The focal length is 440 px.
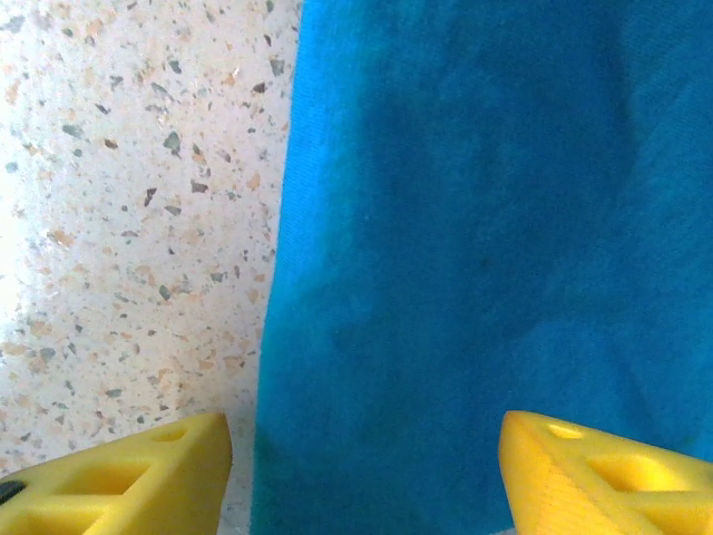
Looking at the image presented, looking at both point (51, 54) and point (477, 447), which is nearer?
point (51, 54)

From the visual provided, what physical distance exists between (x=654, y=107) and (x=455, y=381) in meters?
0.071

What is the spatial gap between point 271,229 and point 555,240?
62mm

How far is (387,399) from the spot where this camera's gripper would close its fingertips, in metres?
0.009

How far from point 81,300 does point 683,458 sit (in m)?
0.115

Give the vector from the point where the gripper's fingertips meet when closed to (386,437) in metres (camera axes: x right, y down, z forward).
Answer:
(0.005, 0.002, 0.004)

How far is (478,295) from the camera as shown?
0.308ft

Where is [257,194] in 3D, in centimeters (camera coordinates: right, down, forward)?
(-2.2, -1.7, 9.4)

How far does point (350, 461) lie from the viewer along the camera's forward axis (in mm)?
96

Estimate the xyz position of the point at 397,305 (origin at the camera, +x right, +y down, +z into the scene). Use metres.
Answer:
(0.008, 0.007, 0.089)

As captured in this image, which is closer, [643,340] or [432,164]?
[432,164]

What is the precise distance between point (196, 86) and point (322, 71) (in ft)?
0.094

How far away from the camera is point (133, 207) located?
0.292ft

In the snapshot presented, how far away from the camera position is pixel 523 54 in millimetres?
76

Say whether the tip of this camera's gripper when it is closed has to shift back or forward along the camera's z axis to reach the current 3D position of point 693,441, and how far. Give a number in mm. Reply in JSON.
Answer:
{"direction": "forward", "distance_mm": 24}

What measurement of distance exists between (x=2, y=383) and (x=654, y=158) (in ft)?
0.480

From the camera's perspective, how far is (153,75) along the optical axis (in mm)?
84

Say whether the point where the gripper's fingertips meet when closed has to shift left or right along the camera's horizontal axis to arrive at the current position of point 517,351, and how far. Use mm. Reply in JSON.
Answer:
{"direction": "right", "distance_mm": 36}

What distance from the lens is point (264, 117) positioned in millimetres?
90

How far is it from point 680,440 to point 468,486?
0.062 metres

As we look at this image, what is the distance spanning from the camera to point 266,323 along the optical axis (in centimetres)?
9.4

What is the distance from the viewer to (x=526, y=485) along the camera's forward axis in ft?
0.263

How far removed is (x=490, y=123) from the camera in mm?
80

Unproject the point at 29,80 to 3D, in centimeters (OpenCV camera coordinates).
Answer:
(-6.1, -3.6, 8.0)

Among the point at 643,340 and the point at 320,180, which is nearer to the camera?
the point at 320,180
